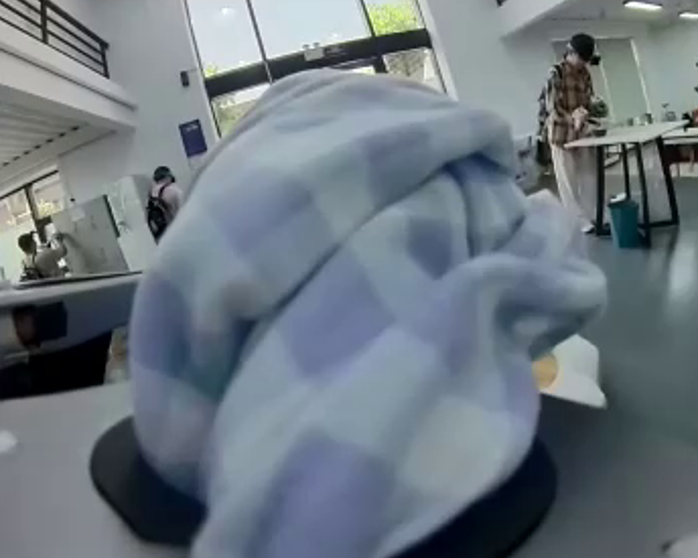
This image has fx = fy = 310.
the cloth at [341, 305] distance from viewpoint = 0.3 ft
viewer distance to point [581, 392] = 2.6 ft
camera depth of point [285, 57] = 10.7 ft
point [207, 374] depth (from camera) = 0.3 ft
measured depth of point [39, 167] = 9.5 ft
